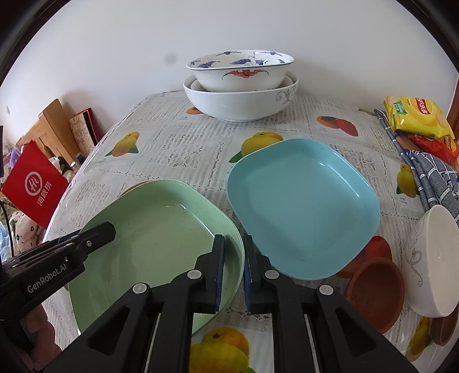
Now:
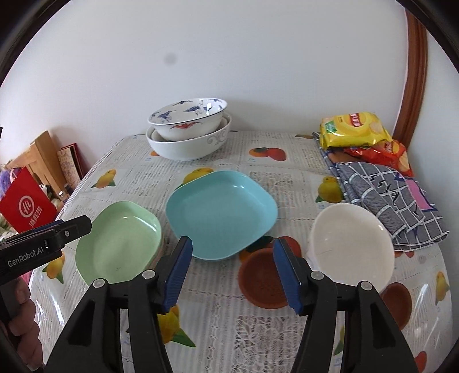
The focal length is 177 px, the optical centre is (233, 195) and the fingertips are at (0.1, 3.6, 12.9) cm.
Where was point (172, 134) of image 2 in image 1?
[224, 85]
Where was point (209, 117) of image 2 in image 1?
[277, 67]
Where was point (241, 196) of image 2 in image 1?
[331, 178]
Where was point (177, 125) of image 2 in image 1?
[235, 71]
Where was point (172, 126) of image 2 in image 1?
[227, 72]
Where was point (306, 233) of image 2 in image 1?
[394, 234]
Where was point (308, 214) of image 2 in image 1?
[394, 209]
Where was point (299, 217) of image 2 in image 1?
[386, 211]
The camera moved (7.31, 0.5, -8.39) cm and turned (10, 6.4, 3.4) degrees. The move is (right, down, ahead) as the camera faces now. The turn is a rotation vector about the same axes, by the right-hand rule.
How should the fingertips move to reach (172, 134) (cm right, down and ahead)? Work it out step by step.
Match in image 1: (224, 85)
Lens distortion: too large to triangulate
Estimated depth ~ 31.2 cm
Right of the camera ~ -11.6 cm
Down from the camera ~ -11.7 cm
Offset = (right, down, depth) - fingertips = (-11.6, -11.7, 31.2) - (0.1, 3.6, 12.9) = (-11.7, -15.3, 18.3) cm
Would closing now pinch that exact spot? no
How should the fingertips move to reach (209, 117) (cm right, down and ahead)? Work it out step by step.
Match in image 1: (277, 67)
Lens distortion: too large to triangulate
Estimated depth ~ 30.2 cm
Right of the camera ~ -4.4 cm
Down from the camera ~ -14.4 cm
Offset = (right, down, depth) - fingertips = (-4.4, -14.4, 30.2) - (0.1, 3.6, 12.9) = (-4.5, -18.0, 17.3) cm
Would closing now pinch that exact spot? no
